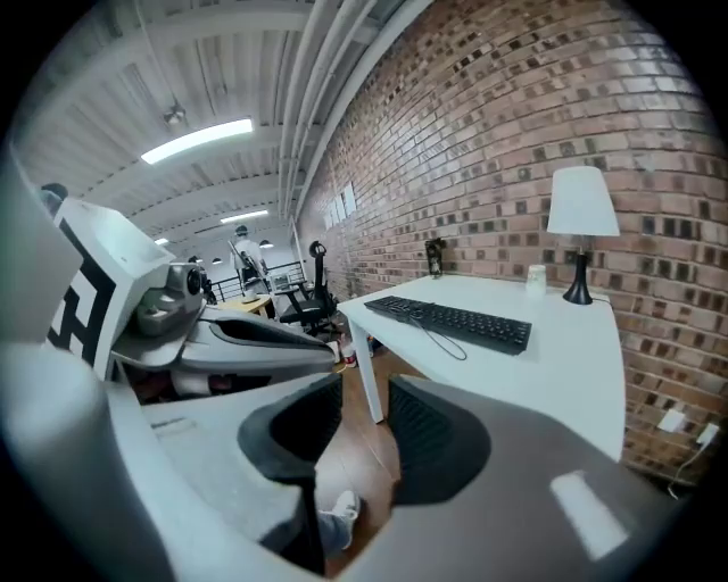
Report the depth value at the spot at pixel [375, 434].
0.810 metres
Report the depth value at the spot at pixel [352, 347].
1.507 metres
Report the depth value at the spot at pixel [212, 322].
0.092 metres
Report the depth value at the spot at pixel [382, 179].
1.119 metres
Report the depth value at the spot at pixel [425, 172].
0.794 metres
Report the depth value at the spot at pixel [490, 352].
0.257 metres
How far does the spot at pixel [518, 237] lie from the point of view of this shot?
0.513 metres
